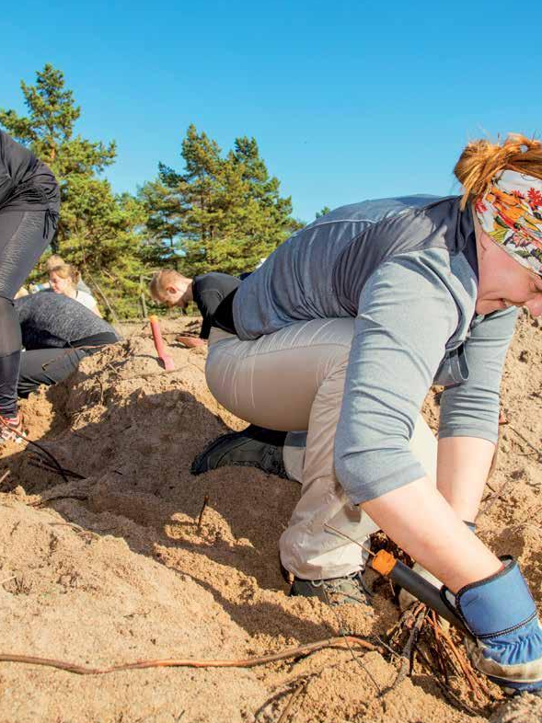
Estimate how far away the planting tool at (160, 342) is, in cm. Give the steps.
Edges: (149, 316), (169, 371)
True span parallel to the image plane: about 37.9 cm
Apparent span = sqrt((169 - 149)^2 + (371 - 316)^2) = 59 px
Focal length: about 660 px
Distance from the camera = focal length * true span / apparent span = 660 * 37.9 / 59 = 424.0 cm
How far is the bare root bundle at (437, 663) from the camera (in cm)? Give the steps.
Edges: (411, 606), (485, 714)
True span parallel to the image plane: about 33.1 cm
Apparent span = sqrt((485 - 411)^2 + (714 - 606)^2) = 131 px
Distance from the camera = focal length * true span / apparent span = 660 * 33.1 / 131 = 166.8 cm
